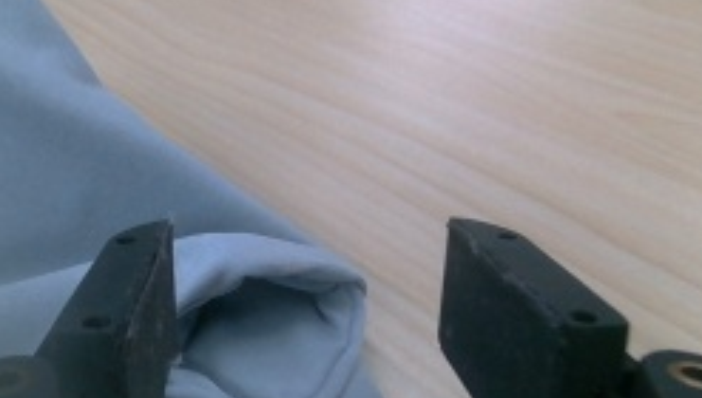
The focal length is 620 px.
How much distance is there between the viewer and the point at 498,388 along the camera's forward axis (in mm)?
87

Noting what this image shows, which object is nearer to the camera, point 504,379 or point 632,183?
point 504,379

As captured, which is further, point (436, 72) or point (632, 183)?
point (436, 72)

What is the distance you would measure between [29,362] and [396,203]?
0.465 ft

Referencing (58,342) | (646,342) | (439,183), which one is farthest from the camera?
(439,183)

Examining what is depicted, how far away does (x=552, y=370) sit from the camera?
75mm

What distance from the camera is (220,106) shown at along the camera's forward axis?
22.8cm

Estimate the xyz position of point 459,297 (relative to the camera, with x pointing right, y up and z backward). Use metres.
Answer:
(0.016, -0.015, -0.100)

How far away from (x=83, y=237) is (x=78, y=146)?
0.02m

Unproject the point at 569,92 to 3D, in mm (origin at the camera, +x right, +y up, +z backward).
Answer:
(74, 37, -230)

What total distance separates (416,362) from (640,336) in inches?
2.22

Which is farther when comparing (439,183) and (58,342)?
(439,183)

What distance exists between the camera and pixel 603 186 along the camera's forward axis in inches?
7.85

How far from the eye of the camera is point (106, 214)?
147 mm

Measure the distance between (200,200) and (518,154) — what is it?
0.11 m

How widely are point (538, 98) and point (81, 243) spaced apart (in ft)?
0.53

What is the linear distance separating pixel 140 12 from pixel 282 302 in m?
0.18

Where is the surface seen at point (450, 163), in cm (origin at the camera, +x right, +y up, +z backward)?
(3.1, 1.1, -20.7)

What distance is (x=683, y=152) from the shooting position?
20.9 cm

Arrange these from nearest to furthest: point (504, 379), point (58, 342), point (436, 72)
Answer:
point (58, 342), point (504, 379), point (436, 72)

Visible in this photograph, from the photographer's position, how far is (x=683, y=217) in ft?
0.63

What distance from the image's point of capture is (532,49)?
0.25 m

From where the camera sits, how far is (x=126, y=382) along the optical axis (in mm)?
65
